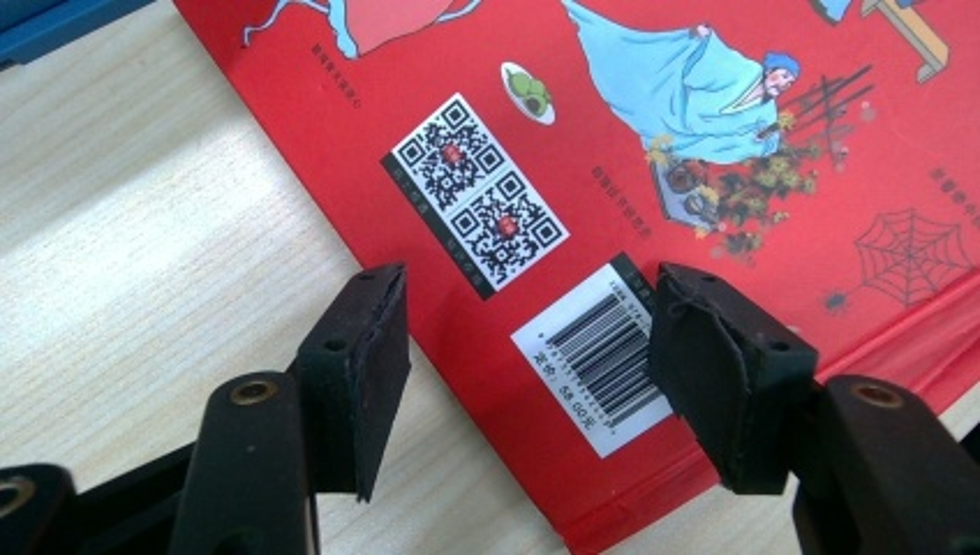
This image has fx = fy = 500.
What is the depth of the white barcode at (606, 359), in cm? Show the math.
Physical size ≈ 3.0 cm
Opposite edges: (560, 298), (653, 422)
Size in the image = √((653 − 560)² + (422 − 298)²) = 155 px
Depth = focal length × physical size / size in the image = 500 × 3.0 / 155 = 9.7 cm
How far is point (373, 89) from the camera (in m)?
0.120
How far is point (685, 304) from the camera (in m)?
0.083
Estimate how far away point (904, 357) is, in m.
0.092
